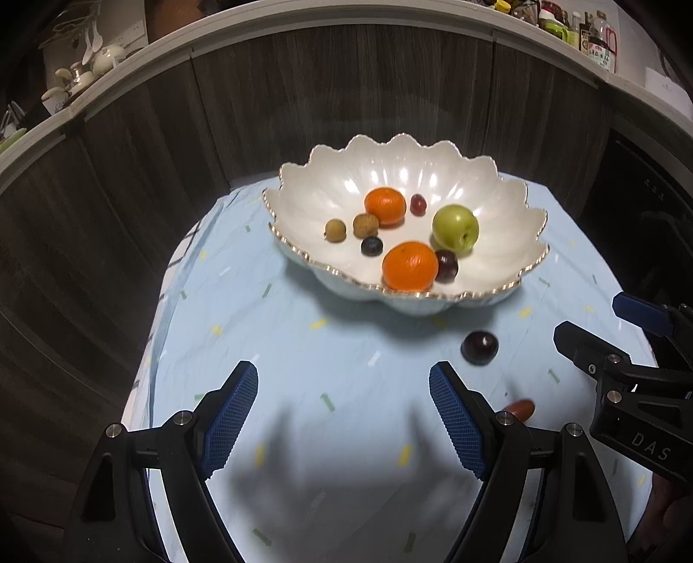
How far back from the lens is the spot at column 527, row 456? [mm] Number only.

52

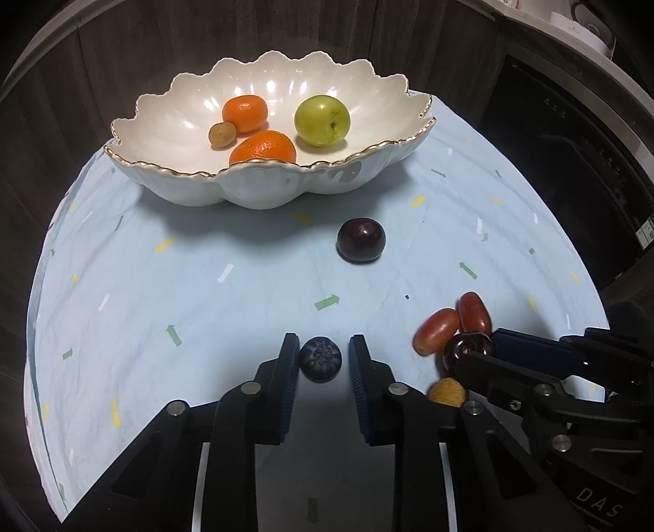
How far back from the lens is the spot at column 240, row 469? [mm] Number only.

45

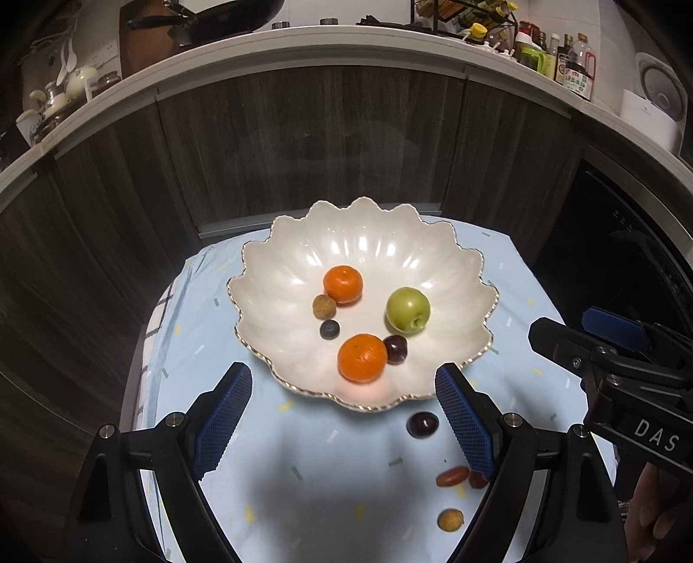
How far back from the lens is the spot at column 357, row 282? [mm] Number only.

303

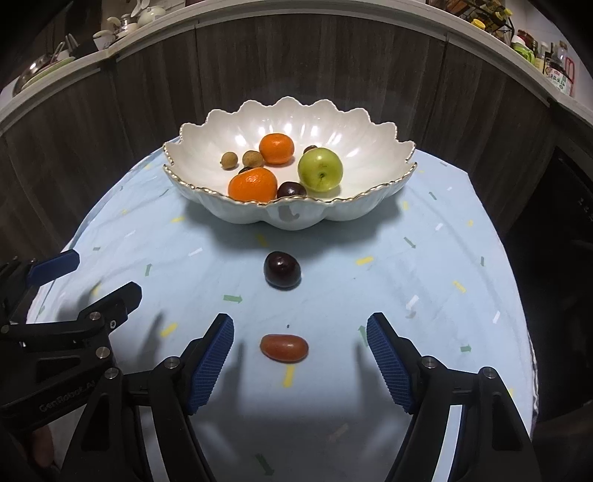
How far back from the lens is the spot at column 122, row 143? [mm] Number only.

576

